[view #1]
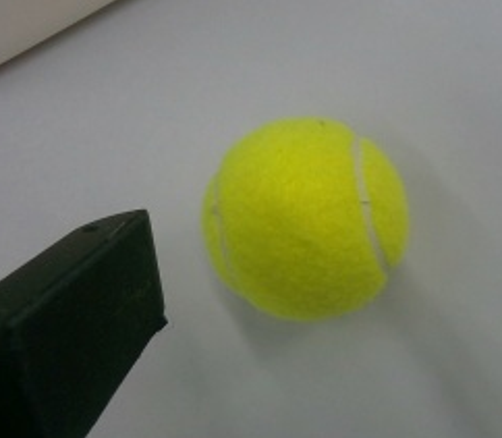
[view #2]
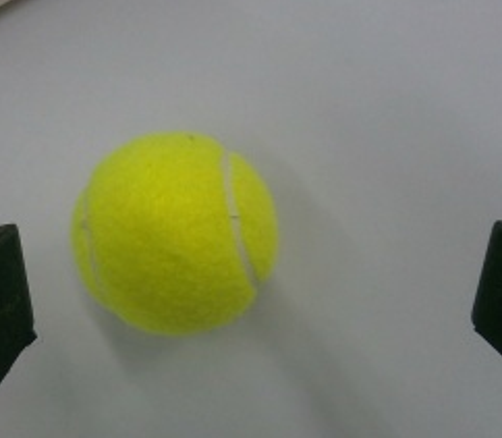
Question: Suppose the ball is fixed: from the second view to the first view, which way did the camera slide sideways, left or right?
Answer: Left.

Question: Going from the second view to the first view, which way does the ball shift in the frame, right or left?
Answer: Right.

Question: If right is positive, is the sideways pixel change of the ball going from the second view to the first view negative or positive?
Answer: Positive.

